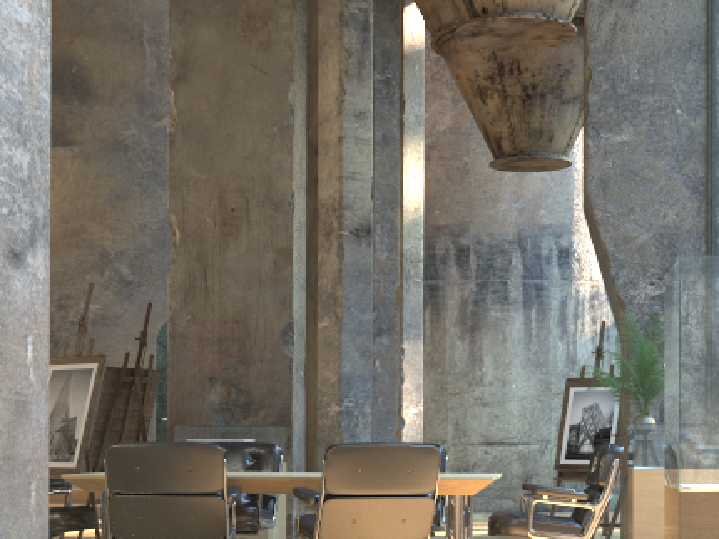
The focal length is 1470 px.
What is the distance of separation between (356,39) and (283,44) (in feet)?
3.68

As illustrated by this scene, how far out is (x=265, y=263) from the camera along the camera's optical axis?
1254 centimetres

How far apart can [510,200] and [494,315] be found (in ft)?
4.85

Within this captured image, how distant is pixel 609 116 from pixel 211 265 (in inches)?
139

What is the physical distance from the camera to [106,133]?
780 inches

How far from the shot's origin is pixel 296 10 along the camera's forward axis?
12.9 meters

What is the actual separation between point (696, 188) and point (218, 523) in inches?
221

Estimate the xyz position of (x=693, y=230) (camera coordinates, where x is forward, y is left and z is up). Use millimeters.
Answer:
(11584, -2594, 293)

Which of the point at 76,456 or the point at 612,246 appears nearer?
the point at 76,456

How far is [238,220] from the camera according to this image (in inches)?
497

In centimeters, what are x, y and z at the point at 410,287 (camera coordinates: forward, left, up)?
(1626, -56, -20)

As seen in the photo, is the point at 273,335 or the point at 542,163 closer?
the point at 273,335

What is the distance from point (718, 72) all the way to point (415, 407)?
11.8 metres

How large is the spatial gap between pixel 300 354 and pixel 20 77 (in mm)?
6962

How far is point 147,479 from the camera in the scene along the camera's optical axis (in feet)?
24.6

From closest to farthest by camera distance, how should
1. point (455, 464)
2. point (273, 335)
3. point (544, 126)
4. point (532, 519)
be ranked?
1. point (532, 519)
2. point (273, 335)
3. point (544, 126)
4. point (455, 464)

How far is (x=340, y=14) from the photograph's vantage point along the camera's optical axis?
1177 cm

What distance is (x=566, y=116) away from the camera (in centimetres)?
1452

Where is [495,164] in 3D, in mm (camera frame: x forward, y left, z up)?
(14895, -1357, 1024)

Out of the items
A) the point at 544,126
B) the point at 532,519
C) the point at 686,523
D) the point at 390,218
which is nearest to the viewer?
the point at 686,523

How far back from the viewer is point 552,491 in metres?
7.93

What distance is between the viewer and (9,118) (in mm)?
5866

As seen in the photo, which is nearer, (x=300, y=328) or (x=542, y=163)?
(x=300, y=328)
